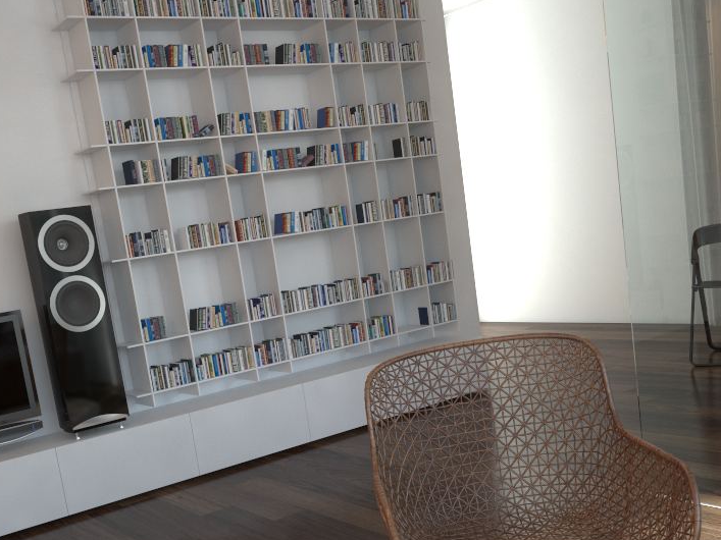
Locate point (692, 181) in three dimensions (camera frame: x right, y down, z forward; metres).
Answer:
(1.03, -0.27, 2.89)

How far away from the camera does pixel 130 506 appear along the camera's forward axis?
3.87m

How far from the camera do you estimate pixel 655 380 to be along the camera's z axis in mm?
3089

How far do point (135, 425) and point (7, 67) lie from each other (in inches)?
66.7

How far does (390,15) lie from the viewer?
5147 millimetres

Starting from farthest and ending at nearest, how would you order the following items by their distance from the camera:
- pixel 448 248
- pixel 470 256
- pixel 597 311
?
pixel 597 311
pixel 470 256
pixel 448 248

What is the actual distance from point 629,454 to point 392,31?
3.35 metres

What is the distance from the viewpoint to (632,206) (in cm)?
308

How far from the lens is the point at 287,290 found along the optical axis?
15.4ft

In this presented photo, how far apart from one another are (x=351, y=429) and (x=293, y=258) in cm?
98

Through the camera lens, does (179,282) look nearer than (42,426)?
No

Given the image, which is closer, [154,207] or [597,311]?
[154,207]

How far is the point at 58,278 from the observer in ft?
12.6

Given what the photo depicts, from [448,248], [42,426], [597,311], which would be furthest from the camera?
[597,311]

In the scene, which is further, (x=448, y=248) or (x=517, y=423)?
(x=448, y=248)

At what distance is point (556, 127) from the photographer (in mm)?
7508

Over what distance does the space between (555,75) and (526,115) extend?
42 centimetres

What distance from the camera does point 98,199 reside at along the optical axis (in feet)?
14.1

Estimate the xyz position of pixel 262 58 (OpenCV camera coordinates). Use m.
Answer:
(-0.49, -1.05, 4.64)

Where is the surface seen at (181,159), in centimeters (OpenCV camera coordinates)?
(-85, -52, 435)

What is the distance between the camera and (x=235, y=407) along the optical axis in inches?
169

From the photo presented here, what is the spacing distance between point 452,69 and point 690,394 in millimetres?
5811

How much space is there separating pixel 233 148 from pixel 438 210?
1.26 m
